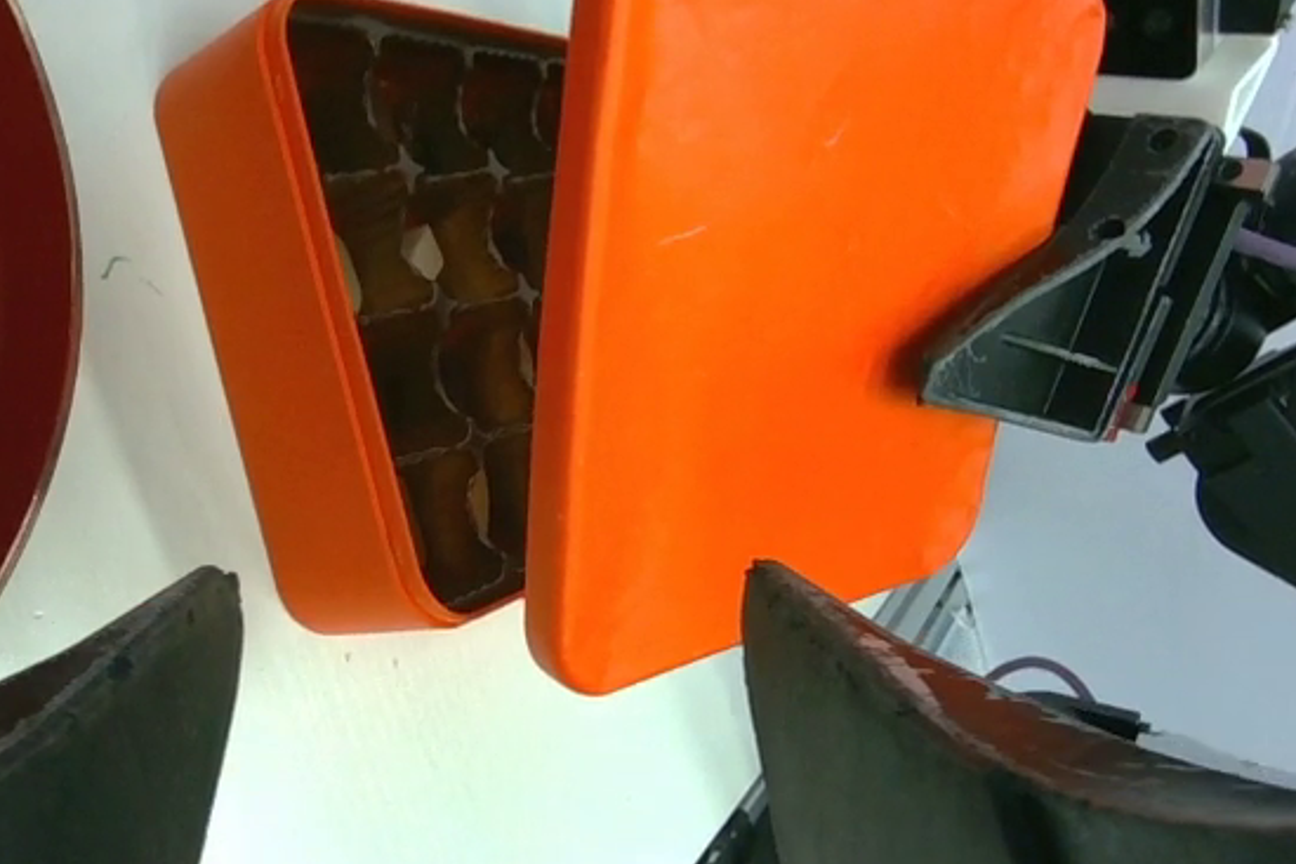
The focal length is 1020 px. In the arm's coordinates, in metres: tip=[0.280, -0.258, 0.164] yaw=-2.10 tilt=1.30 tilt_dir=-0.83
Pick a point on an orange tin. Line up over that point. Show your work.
Orange tin: at (738, 175)
Going straight down, the gripper lands at: (38, 655)
Offset right in the image: about 0.074 m
Offset up in the image: about 0.098 m
Image right, in the arm's axes = (cos(yaw), sin(yaw)) = (cos(-2.10), sin(-2.10)) = (-0.505, -0.863)
Image up, in the arm's axes = (-sin(yaw), cos(yaw)) = (0.863, -0.505)
Move = offset right * image right + offset up * image up = 0.074 * (-0.505, -0.863) + 0.098 * (0.863, -0.505) = (0.047, -0.113) m
New position = tip + move = (0.280, -0.258) + (0.047, -0.113) = (0.327, -0.371) m
Distance to move = sqrt(0.047^2 + (-0.113)^2) = 0.122 m
Lined up before the move (within 0.02 m)? 0.122 >= 0.02, so no
